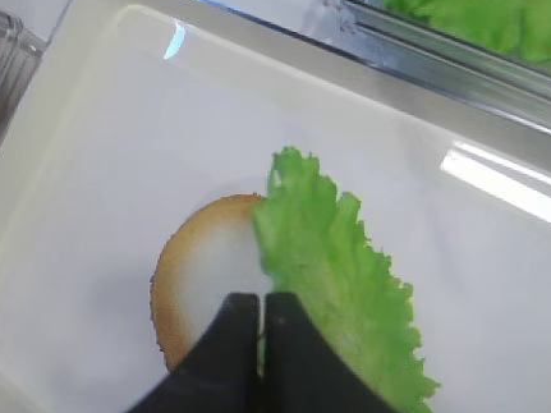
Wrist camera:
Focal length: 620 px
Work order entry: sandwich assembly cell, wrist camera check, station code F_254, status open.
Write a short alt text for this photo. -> A robot gripper's view of a frilly green leaf partly covering a round, brown-edged food item on a pale surface.
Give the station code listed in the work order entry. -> The station code listed is F_254.
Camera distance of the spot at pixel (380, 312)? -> ~16.3 cm
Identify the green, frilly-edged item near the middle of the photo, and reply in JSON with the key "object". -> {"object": "lettuce leaf"}
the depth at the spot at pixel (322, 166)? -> ~30.7 cm
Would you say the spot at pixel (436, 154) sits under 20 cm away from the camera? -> no
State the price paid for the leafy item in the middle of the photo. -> The photo doesn't show what was paid for it, so I can't tell.
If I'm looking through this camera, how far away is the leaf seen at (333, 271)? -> ~15.6 cm
